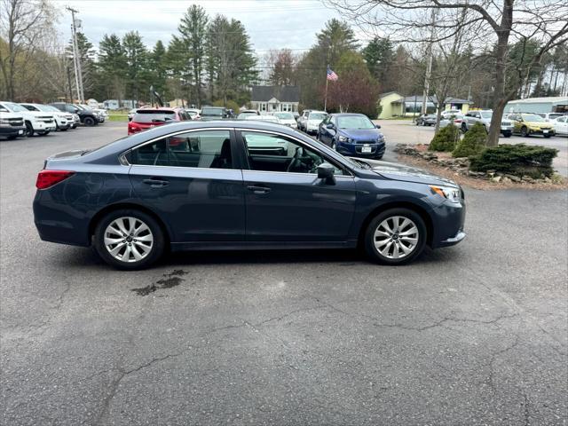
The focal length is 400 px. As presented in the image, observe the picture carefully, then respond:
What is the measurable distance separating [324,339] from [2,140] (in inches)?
869

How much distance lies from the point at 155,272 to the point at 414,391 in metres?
2.96

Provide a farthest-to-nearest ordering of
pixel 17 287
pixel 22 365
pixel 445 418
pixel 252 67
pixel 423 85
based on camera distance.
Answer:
pixel 252 67, pixel 423 85, pixel 17 287, pixel 22 365, pixel 445 418

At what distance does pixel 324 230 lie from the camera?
454 centimetres

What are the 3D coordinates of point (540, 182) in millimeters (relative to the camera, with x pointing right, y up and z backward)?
(6249, 747, -9836)

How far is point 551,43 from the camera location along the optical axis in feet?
32.6

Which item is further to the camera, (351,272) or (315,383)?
(351,272)

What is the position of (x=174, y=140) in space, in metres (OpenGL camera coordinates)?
(-1.20, 0.79, -4.43)

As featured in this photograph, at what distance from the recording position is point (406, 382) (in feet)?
8.82

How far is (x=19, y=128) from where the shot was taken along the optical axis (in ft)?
63.2

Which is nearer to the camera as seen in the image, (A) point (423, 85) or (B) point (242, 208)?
(B) point (242, 208)

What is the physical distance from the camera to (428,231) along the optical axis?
15.6 ft

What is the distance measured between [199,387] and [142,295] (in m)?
1.56

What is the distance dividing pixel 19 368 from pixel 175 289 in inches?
58.0

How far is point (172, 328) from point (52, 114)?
81.7 ft

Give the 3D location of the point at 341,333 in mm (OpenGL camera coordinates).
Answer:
(464, -974, -3266)

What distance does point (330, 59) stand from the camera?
7431cm

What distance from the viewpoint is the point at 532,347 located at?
10.3 feet

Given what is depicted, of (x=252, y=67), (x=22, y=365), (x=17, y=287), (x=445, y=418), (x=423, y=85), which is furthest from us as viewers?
(x=252, y=67)

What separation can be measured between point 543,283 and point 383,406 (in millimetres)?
2903

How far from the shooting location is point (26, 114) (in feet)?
69.6

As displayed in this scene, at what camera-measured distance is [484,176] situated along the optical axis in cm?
1022

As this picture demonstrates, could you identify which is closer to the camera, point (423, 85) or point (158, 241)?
point (158, 241)
